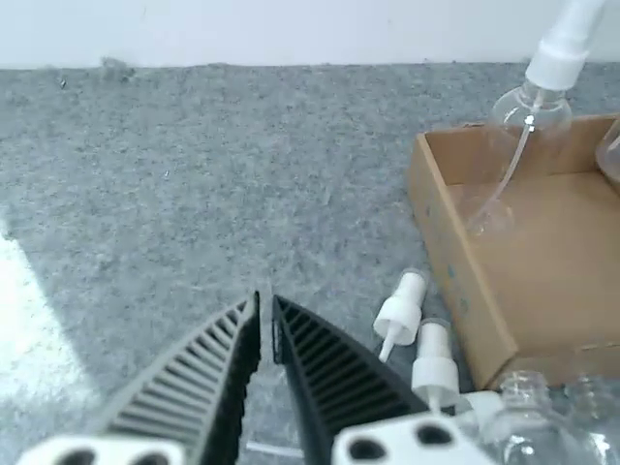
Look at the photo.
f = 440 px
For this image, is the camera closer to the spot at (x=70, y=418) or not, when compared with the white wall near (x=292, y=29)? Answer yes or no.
Yes.
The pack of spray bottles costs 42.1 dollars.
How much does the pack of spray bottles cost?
42.1 dollars
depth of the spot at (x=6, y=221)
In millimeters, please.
300
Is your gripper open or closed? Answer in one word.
closed
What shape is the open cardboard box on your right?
rectangular
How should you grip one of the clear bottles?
gently, without squeezing too hard
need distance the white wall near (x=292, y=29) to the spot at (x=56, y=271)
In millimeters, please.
282
